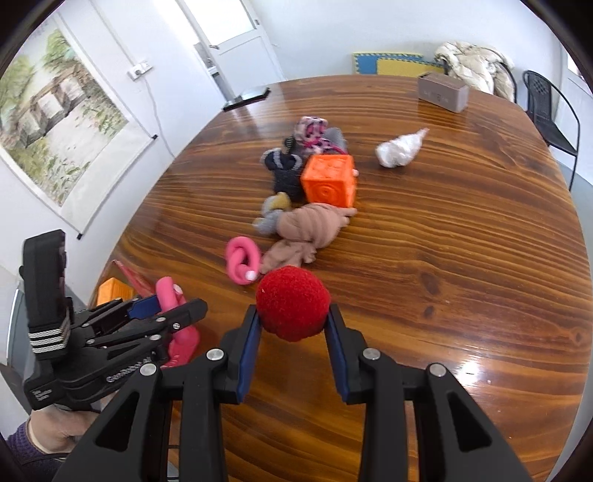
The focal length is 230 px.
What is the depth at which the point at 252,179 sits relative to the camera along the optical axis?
13.78 inches

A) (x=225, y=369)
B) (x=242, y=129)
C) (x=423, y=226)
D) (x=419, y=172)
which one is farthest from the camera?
(x=242, y=129)

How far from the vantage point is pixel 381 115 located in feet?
1.11

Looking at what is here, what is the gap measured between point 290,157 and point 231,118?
40.2 centimetres

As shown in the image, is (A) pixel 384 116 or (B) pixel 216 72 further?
(B) pixel 216 72

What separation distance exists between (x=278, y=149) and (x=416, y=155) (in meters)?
0.20

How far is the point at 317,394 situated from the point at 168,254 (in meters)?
0.30

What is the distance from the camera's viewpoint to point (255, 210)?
0.31 metres

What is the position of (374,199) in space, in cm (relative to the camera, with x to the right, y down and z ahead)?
(9.8, -6.4, 25.6)

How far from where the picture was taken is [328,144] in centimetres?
26.4

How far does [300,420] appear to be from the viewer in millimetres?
166

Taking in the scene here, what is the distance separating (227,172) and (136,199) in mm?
998

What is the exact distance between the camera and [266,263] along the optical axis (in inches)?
9.60

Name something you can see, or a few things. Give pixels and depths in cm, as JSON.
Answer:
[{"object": "small rolled sock", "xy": [269, 217], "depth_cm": 25.1}, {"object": "red pompom", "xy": [293, 310], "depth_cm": 10.3}, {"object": "patterned sock", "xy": [311, 134], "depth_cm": 25.1}, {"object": "cube", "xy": [328, 180], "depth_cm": 22.6}, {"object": "knotted foam roller", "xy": [243, 265], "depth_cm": 25.0}, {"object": "bench", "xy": [445, 260], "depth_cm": 19.3}]

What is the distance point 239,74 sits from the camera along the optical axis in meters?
1.17

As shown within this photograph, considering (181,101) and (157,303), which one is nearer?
(157,303)

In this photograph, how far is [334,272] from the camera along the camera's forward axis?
229mm

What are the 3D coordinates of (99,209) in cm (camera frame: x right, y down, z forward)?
(-101.9, -22.5, 85.7)
